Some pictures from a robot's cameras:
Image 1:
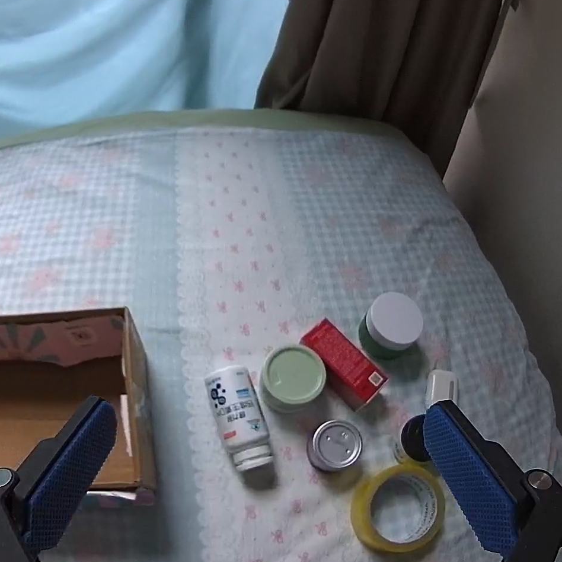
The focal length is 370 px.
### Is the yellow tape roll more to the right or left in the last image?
right

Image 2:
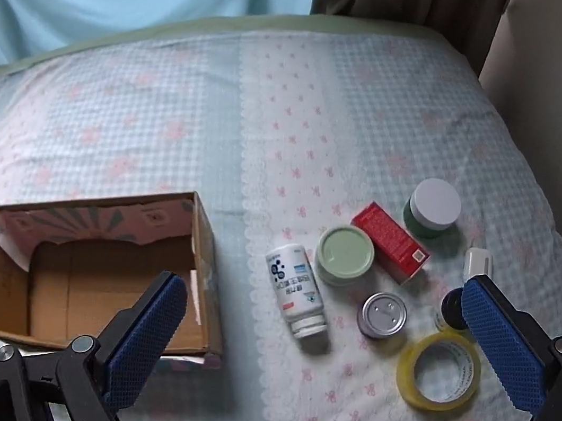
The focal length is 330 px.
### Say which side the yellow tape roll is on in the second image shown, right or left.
right

